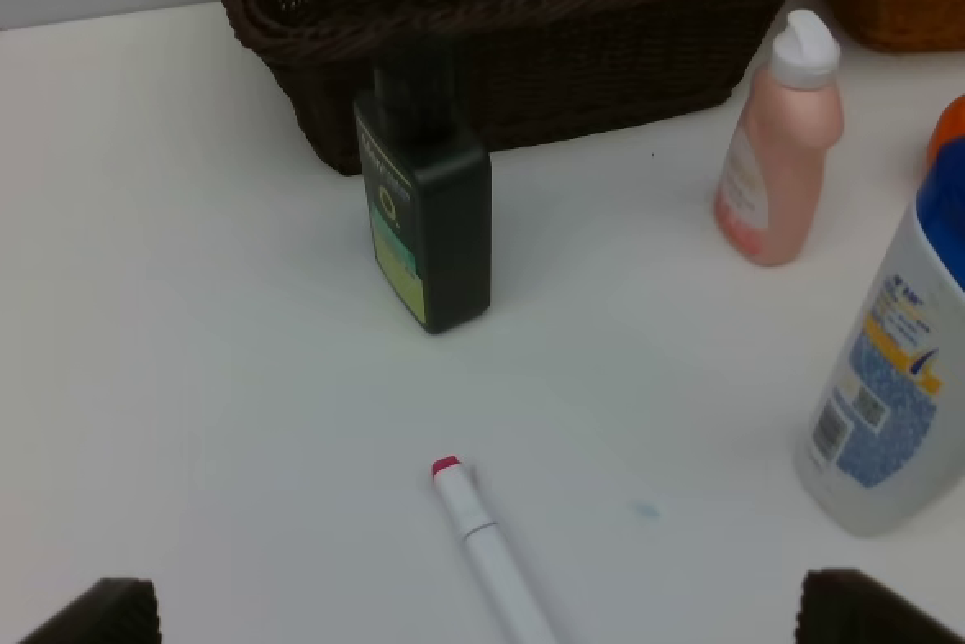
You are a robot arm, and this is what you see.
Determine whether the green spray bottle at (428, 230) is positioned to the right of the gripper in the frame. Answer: no
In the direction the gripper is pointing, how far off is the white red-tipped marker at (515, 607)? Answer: 225 millimeters
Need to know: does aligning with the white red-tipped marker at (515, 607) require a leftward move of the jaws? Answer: no
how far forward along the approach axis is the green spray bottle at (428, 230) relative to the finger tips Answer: 300 millimeters
